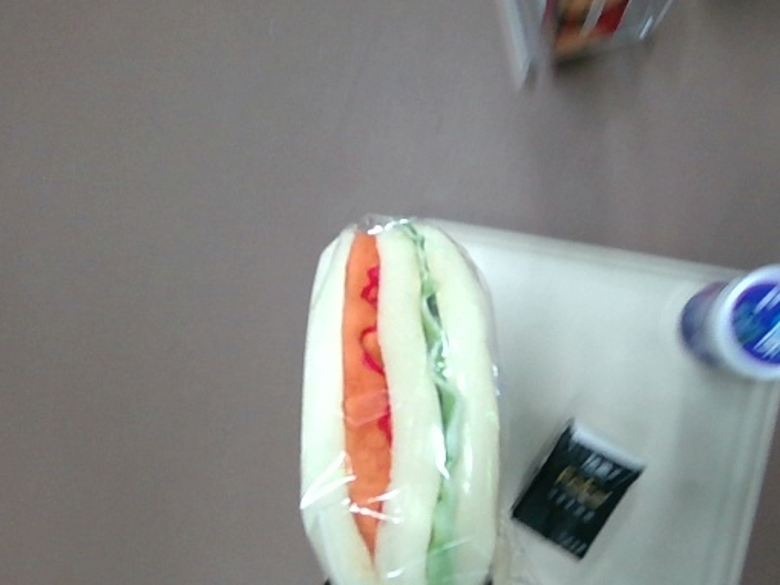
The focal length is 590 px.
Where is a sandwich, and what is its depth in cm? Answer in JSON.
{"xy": [399, 379], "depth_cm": 14.5}
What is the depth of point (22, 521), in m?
0.434
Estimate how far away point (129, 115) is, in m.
0.406
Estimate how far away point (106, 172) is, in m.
0.411
